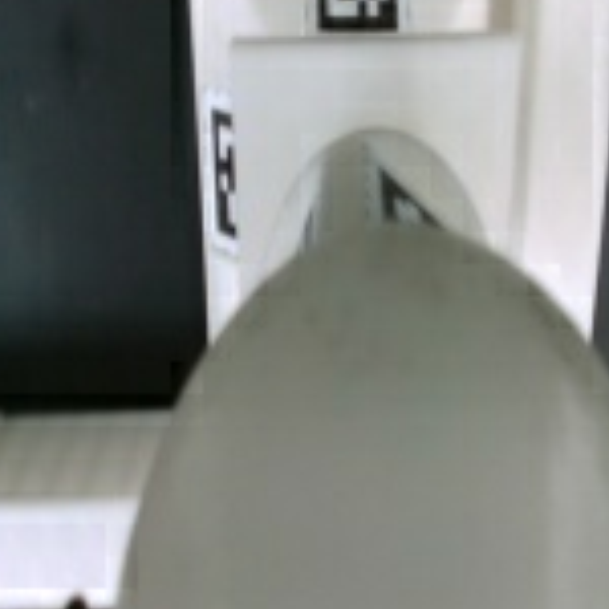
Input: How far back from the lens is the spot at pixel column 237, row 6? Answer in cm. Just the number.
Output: 16.3
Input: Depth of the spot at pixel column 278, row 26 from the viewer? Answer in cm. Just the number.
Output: 16.0
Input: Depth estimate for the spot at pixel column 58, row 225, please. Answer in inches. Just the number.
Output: 7.6
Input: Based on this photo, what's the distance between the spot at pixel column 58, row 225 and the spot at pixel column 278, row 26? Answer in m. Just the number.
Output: 0.078
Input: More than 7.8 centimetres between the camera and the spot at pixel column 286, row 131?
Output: yes
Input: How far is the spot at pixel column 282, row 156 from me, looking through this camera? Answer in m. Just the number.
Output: 0.125
